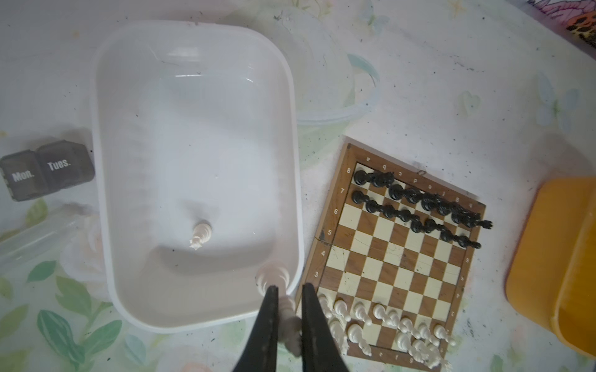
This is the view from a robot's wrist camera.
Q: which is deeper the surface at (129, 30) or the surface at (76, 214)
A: surface at (76, 214)
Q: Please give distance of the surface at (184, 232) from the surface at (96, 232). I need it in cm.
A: 8.6
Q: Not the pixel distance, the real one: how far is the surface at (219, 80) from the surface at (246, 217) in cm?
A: 15.0
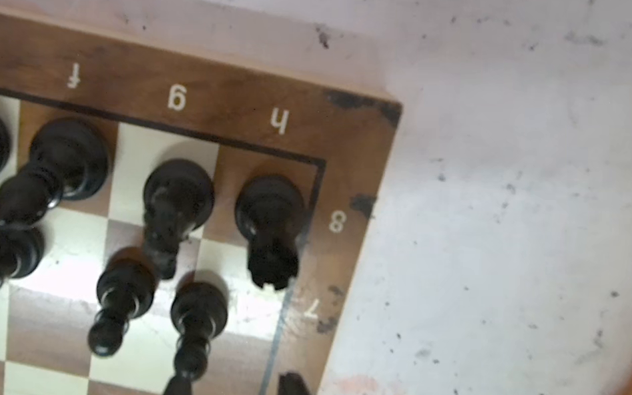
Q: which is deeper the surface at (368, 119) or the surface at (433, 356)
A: surface at (433, 356)
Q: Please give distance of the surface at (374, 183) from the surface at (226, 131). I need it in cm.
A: 3.9
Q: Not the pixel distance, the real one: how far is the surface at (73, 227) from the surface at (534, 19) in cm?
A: 13.1
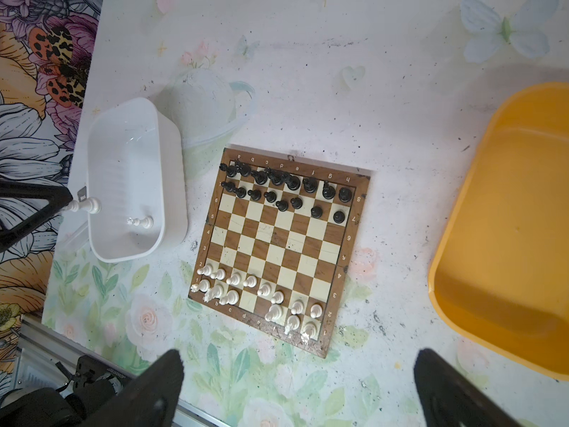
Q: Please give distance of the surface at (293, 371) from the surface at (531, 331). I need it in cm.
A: 29.7
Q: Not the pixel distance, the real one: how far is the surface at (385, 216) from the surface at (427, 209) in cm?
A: 5.2
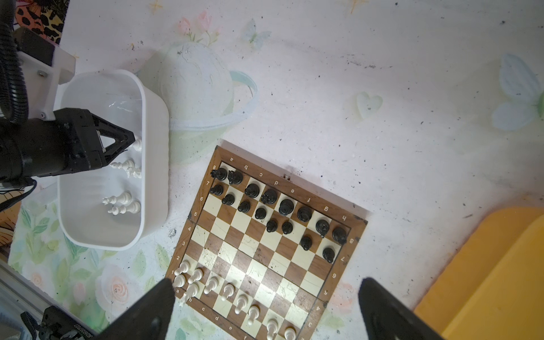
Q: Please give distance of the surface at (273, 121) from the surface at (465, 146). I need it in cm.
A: 24.8
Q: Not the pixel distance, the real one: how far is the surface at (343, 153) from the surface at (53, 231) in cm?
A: 58.1
